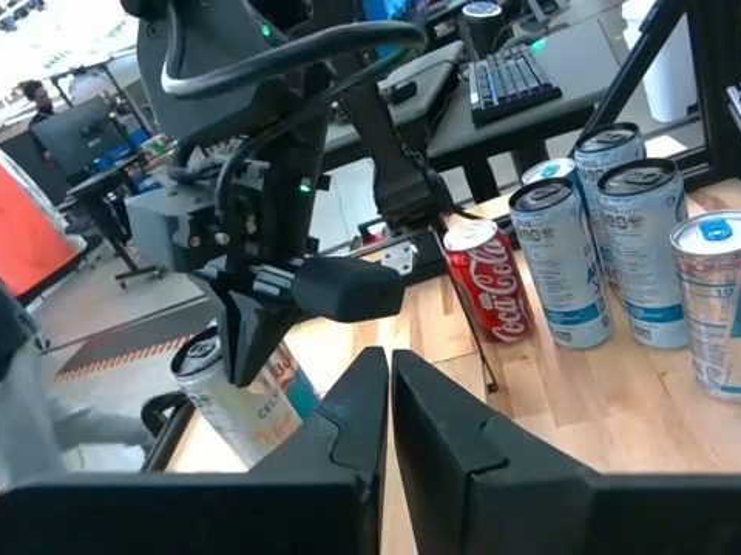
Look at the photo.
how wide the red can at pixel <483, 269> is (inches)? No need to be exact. Maybe 2 in.
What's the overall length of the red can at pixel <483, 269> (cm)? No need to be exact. Around 13 cm long.
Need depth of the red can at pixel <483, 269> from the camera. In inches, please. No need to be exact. The red can at pixel <483, 269> sits about 19 in away.
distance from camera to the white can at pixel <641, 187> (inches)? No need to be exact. About 14 in.
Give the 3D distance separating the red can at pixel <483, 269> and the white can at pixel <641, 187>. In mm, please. Estimated: 149 mm.
